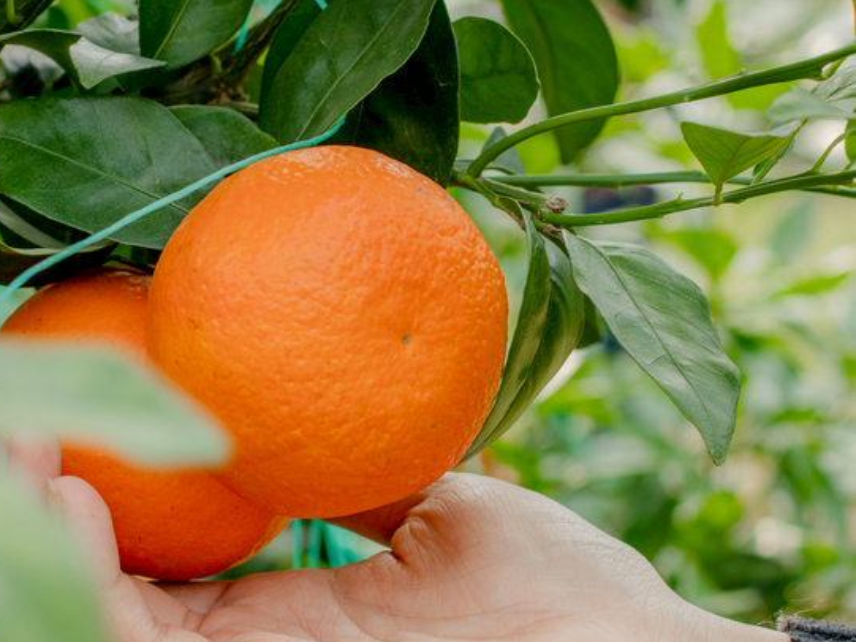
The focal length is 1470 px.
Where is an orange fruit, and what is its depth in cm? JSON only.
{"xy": [333, 328], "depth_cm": 31.0}
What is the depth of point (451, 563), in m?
0.457
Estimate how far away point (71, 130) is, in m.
0.336
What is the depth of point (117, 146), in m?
0.339
